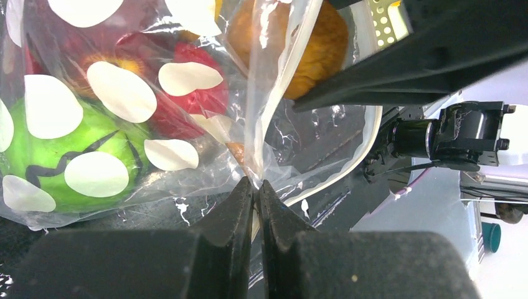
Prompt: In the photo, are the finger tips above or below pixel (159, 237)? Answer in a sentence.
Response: In the photo, the finger tips are above pixel (159, 237).

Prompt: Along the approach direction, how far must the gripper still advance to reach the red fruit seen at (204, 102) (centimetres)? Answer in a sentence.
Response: The red fruit seen at (204, 102) lies ahead of the gripper tips, along the gripper axis, by 1.6 centimetres.

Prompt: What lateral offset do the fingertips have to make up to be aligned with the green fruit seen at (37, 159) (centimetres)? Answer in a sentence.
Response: The TCP must translate sideways to align with the green fruit seen at (37, 159), by 10.6 centimetres to the left.

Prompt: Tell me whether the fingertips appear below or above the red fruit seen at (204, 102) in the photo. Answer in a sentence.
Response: In the photo, the fingertips are below the red fruit seen at (204, 102).

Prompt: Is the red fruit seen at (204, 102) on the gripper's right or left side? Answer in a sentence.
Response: Horizontally, the red fruit seen at (204, 102) is offset from the gripper to the left.

